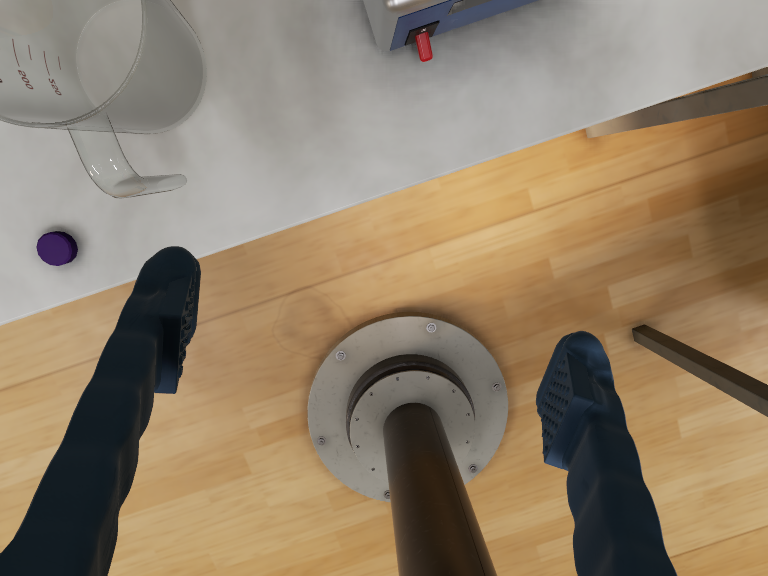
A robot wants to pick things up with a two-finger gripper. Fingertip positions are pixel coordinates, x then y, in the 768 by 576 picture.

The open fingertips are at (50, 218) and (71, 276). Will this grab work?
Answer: Yes

